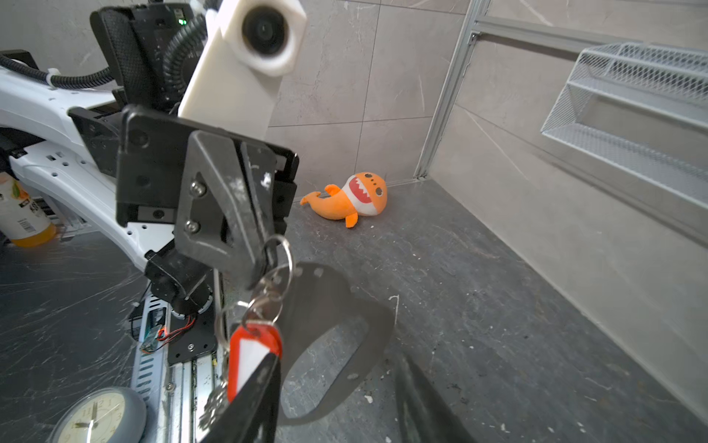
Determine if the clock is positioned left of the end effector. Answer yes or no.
yes
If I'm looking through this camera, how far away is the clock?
11.9 inches
